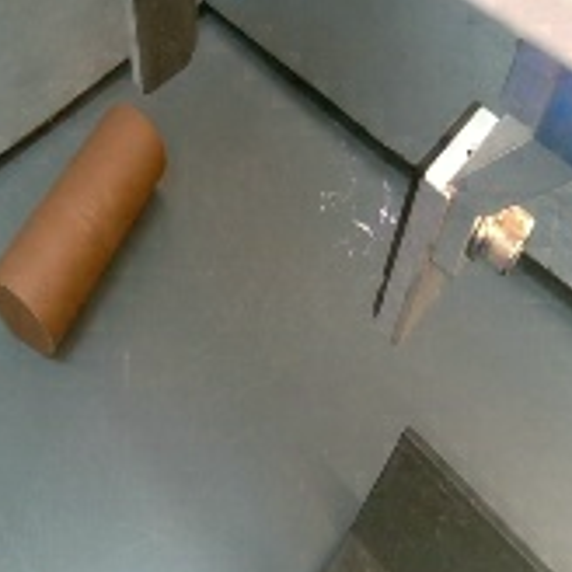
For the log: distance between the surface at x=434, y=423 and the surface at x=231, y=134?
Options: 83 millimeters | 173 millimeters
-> 173 millimeters
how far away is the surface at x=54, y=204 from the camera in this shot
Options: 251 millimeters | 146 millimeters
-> 251 millimeters
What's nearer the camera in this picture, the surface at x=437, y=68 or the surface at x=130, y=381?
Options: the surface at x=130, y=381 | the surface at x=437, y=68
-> the surface at x=130, y=381
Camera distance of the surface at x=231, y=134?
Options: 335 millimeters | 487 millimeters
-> 335 millimeters
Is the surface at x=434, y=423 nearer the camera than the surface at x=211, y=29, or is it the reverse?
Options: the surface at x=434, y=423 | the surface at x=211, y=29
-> the surface at x=434, y=423
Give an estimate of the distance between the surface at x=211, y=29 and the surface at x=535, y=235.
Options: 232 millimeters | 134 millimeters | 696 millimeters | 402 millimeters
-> 232 millimeters
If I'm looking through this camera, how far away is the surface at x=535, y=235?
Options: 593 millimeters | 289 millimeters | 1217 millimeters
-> 289 millimeters
